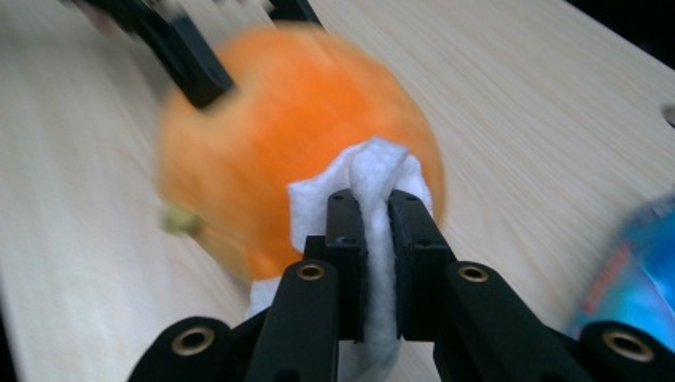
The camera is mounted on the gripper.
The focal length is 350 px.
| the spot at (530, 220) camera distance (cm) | 23.2 |
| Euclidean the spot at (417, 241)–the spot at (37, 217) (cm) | 20.6 |
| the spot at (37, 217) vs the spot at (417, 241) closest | spot at (417, 241) |
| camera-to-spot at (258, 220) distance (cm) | 11.6 |
